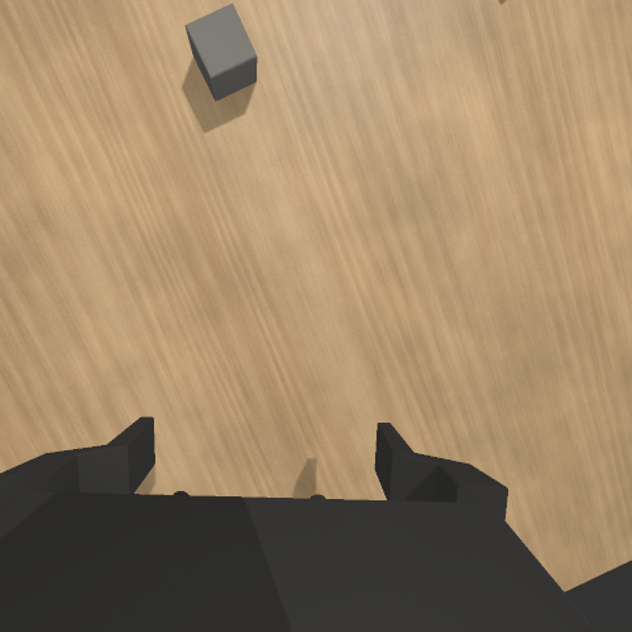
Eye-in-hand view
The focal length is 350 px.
1. Is the block less than 30 cm from where the fingers end? Write 1 for yes and 0 for no.
1
2. Is the point at (270, 296) less than 4 cm from where the fingers end? Write 1 for yes and 0 for no.
0
3. Is the point at (582, 349) less than 50 cm from where the fingers end? Write 1 for yes and 0 for no.
1
